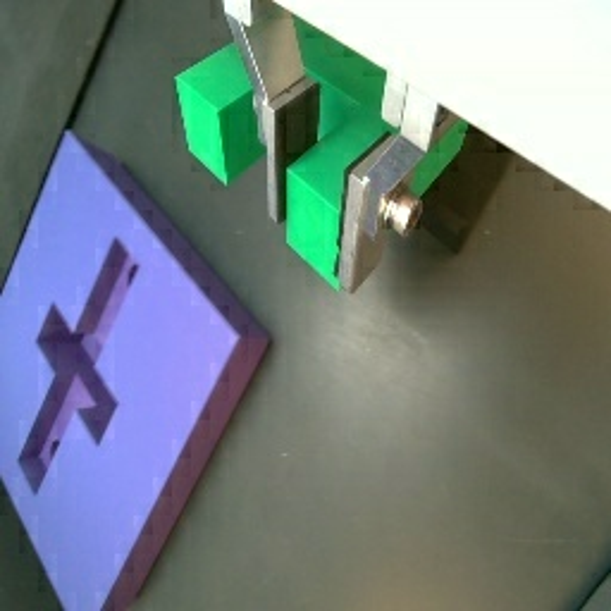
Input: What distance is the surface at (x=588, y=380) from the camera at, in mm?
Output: 223mm
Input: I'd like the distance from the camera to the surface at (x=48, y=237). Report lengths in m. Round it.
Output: 0.33m
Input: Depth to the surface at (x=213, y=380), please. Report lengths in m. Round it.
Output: 0.26m
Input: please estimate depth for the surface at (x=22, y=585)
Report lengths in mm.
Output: 367mm
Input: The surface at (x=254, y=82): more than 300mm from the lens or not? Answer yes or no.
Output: No
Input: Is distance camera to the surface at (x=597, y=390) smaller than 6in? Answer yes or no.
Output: No
